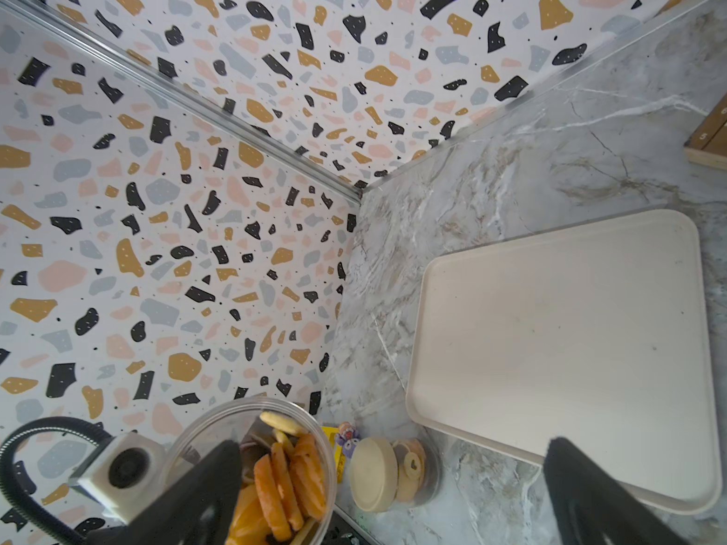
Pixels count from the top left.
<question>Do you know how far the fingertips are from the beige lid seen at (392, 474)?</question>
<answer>35.3cm</answer>
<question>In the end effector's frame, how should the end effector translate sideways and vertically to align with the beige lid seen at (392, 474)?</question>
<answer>left 0.5cm and down 29.8cm</answer>
